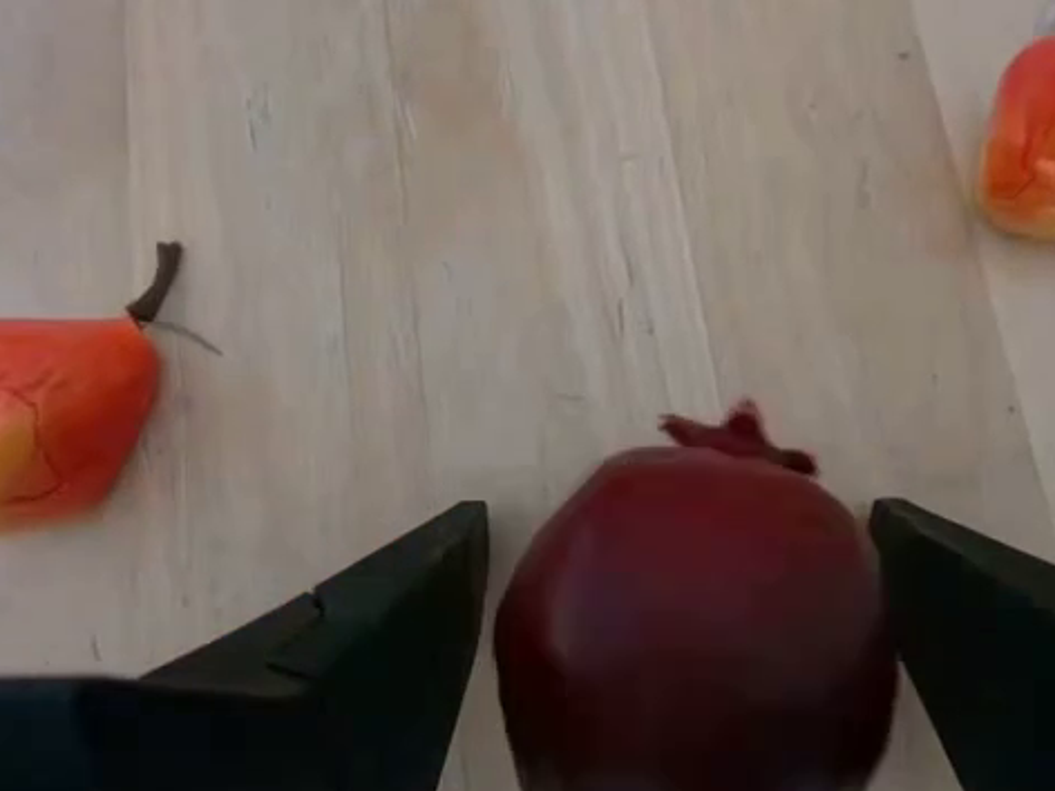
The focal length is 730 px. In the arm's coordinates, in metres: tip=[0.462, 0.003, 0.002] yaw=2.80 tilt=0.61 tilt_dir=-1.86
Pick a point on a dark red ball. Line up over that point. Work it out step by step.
Dark red ball: pixel (696, 615)
Spot straight below the gripper: (677, 529)
Offset right in the picture ≈ 0.001 m
Offset up in the picture ≈ -0.011 m
Picture right, in the arm's axes = (cos(yaw), sin(yaw)) = (cos(2.80), sin(2.80)) = (-0.942, 0.335)
Picture up, in the arm's axes = (-sin(yaw), cos(yaw)) = (-0.335, -0.942)
Move = offset right · picture right + offset up · picture up = 0.001 · (-0.942, 0.335) + (-0.011) · (-0.335, -0.942) = (0.003, 0.011) m
Target = tip + move = (0.462, 0.003) + (0.003, 0.011) = (0.465, 0.014) m
Distance to move = √(0.003² + 0.011²) = 0.011 m
Lined up before moving (within 0.02 m)? 0.011 < 0.02, so yes
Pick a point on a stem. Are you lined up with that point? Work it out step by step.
Stem: pixel (162, 278)
Spot straight below the gripper: (677, 529)
Offset right in the picture ≈ -0.083 m
Offset up in the picture ≈ 0.040 m
Picture right, in the arm's axes = (cos(yaw), sin(yaw)) = (cos(2.80), sin(2.80)) = (-0.942, 0.335)
Picture up, in the arm's axes = (-sin(yaw), cos(yaw)) = (-0.335, -0.942)
Move = offset right · picture right + offset up · picture up = -0.083 · (-0.942, 0.335) + 0.040 · (-0.335, -0.942) = (0.065, -0.065) m
Target = tip + move = (0.462, 0.003) + (0.065, -0.065) = (0.527, -0.062) m
Distance to move = √(0.065² + (-0.065)²) = 0.092 m
Lined up (within 0.02 m)? 0.092 ≥ 0.02, so no
